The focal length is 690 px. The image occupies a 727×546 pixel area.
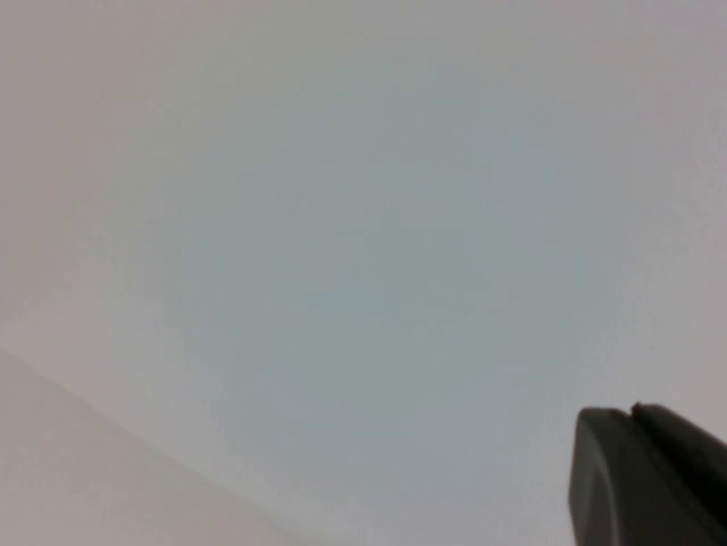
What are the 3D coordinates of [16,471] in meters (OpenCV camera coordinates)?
(-0.228, 0.125, 0.455)

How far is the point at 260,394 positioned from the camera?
0.567 metres

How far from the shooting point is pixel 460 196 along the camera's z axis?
0.511 meters

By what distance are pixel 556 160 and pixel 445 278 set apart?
0.118 metres

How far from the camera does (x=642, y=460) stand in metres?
0.092

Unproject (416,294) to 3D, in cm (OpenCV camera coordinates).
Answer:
(3.9, 1.1, 53.8)

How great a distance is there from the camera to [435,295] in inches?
21.22

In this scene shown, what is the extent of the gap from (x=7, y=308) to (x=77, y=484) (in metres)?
0.148

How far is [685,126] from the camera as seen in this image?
0.486 metres

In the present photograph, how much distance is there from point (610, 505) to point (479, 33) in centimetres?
42.8

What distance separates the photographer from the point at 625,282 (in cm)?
53.9

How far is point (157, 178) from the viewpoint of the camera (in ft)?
1.650

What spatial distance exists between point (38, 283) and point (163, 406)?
13.5 centimetres

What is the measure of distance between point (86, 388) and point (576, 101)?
16.99 inches

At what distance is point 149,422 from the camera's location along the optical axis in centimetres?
56.8

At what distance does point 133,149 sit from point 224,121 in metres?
0.069

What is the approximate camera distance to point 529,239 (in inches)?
20.63

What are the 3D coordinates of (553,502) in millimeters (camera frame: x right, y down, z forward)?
(163, 193, 604)
